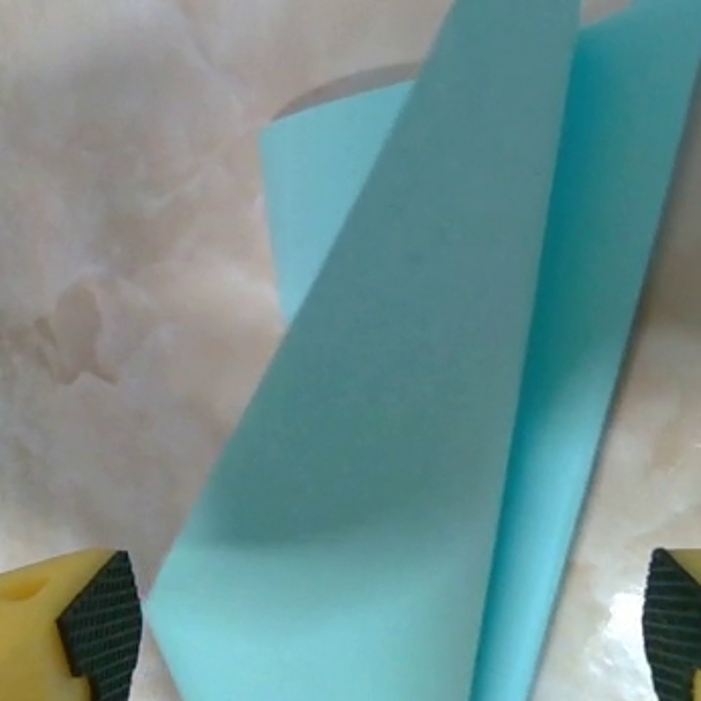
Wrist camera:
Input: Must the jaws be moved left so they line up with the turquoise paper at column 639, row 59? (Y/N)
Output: N
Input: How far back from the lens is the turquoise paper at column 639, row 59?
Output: Approx. 10.2 centimetres
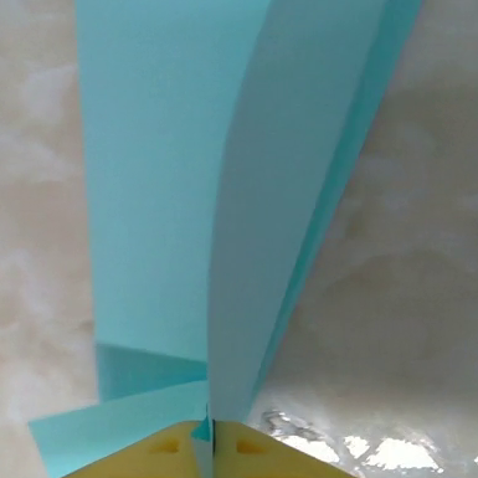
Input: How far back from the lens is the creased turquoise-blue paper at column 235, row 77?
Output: Approx. 11.4 centimetres
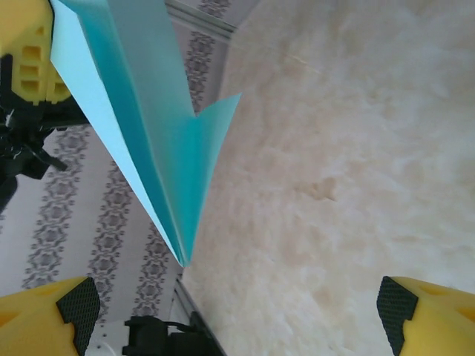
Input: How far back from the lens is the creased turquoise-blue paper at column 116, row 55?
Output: Approx. 14.3 centimetres
